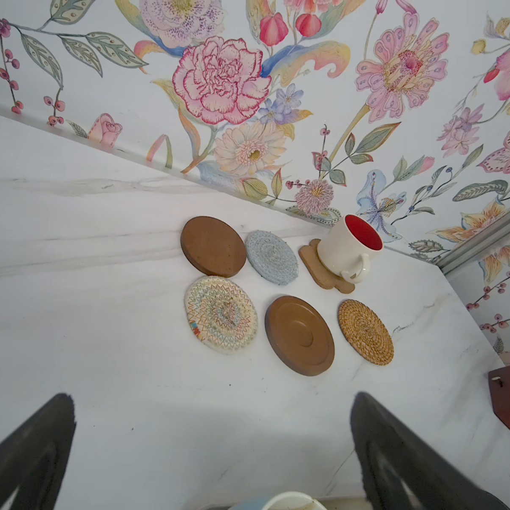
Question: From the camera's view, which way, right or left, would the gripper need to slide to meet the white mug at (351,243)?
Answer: Right.

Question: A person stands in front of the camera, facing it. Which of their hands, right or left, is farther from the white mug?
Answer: Right.

